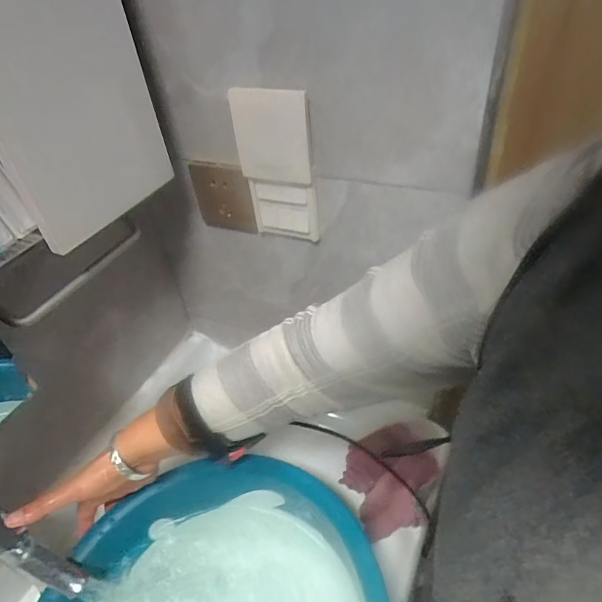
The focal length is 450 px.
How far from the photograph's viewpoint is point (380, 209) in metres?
0.490

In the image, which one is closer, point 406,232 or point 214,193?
point 406,232

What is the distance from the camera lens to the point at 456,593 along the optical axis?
0.236 m

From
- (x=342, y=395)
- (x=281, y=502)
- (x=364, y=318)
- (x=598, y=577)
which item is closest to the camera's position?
(x=598, y=577)

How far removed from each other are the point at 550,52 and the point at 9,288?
0.573 metres

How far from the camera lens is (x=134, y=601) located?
509 mm

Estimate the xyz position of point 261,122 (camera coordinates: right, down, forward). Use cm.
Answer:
(-4.1, -18.3, 45.8)

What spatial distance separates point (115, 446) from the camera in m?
0.483

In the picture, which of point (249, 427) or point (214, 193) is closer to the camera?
point (249, 427)

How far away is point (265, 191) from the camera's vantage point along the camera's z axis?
52.5 centimetres

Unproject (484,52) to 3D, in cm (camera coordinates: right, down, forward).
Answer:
(14.9, -20.1, 36.2)

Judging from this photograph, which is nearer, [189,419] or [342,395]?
[342,395]

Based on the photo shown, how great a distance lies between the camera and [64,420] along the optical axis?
658 mm

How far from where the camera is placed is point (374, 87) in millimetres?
400

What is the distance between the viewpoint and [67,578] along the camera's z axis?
480 mm

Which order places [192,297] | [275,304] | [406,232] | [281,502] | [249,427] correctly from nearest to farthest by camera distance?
[249,427] < [406,232] < [281,502] < [275,304] < [192,297]

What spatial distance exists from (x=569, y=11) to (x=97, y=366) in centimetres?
73.8

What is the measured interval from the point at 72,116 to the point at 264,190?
208 mm

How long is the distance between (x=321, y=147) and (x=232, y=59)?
0.125m

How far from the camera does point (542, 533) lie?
200 mm

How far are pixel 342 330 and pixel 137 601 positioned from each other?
1.367ft

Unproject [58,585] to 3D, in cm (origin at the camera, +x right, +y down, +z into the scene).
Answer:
(-25.8, 30.3, 47.5)

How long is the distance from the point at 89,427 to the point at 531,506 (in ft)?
2.114
